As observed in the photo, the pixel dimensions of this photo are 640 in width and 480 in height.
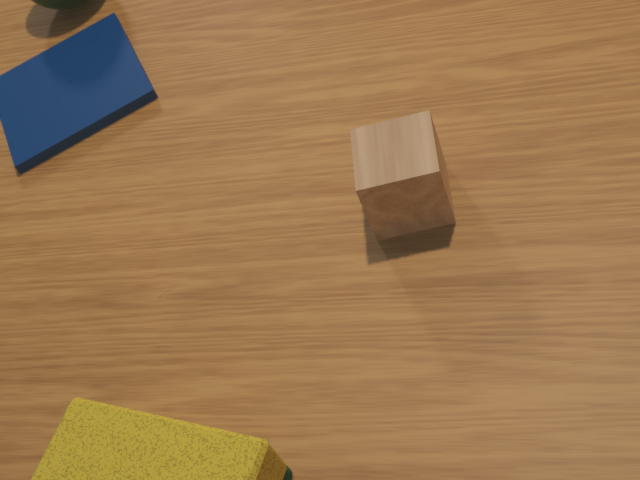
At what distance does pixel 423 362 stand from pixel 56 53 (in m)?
0.325

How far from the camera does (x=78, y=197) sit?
1.610ft

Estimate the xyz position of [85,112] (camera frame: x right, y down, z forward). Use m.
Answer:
(-0.132, -0.072, 0.521)

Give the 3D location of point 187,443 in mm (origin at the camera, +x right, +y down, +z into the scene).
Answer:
(-49, 76, 344)

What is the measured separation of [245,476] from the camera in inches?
12.95

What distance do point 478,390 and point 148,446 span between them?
0.127 meters

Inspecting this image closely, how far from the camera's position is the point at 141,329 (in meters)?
0.424

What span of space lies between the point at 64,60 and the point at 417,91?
0.227 meters

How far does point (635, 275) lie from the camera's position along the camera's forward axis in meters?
0.363

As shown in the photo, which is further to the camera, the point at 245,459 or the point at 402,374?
the point at 402,374

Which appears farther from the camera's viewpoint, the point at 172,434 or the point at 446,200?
the point at 446,200

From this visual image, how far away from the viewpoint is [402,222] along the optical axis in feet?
1.323

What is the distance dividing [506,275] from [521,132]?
78 millimetres

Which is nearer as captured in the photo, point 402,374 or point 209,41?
point 402,374

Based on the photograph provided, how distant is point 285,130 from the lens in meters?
0.472

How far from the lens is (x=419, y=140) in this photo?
0.391 meters

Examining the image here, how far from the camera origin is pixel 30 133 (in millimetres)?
525
